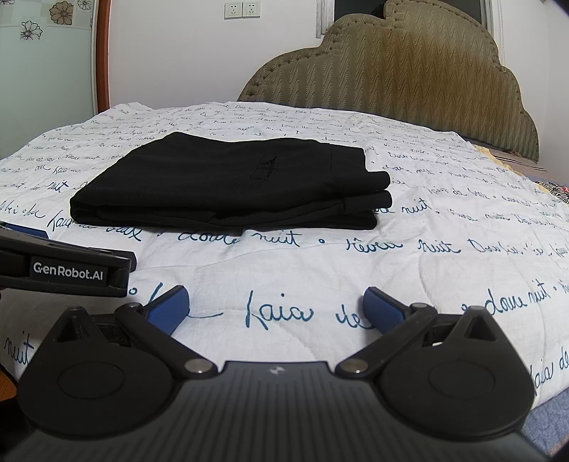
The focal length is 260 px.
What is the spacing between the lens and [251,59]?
106.5 centimetres

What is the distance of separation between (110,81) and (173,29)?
0.489 m

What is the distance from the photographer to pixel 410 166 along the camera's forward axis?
1.212 ft

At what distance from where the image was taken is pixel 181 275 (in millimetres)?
155

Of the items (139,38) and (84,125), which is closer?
(84,125)

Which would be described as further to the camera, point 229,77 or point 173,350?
point 229,77

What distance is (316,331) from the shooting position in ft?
0.410

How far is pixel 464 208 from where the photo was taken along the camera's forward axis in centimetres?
25.7

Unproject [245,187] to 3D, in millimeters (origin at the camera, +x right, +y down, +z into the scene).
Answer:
(-30, -37, 212)

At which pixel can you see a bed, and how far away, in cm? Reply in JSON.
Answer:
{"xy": [409, 270], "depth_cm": 16.2}

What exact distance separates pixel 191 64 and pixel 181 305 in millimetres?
1369

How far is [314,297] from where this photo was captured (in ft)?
0.477

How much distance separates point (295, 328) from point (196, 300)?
0.191ft

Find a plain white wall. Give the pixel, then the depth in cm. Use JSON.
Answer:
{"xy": [170, 53], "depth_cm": 104.5}

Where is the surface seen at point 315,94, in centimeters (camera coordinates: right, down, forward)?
(15.1, -61.9, 106.9)

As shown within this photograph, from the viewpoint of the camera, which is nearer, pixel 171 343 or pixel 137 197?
pixel 171 343

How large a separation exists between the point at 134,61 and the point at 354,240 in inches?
60.84

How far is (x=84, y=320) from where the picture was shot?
6.7 cm

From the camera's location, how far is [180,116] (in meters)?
0.659
